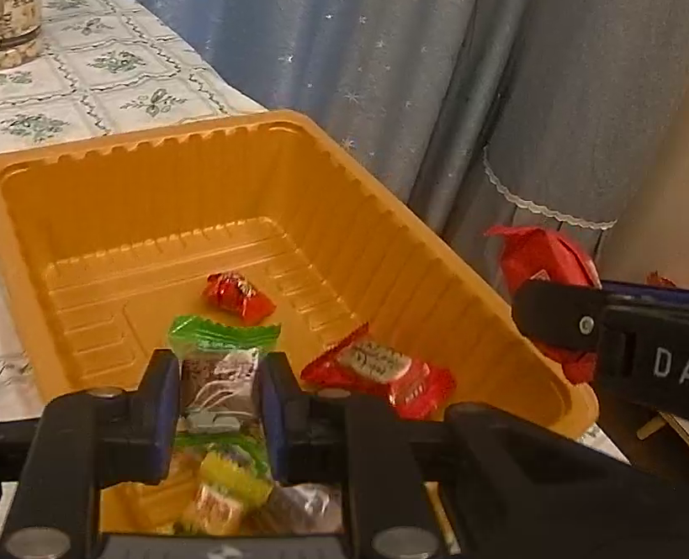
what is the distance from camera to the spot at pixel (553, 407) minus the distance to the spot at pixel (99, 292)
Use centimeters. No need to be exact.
-5
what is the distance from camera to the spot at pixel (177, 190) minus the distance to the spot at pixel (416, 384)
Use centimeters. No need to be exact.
7
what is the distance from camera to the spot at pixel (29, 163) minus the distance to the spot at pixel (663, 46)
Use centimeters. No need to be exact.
-77
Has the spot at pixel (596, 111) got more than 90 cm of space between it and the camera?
yes
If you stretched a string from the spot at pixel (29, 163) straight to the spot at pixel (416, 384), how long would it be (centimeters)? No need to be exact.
23
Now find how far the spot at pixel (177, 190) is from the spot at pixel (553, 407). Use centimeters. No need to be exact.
25
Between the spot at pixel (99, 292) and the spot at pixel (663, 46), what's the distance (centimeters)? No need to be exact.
117
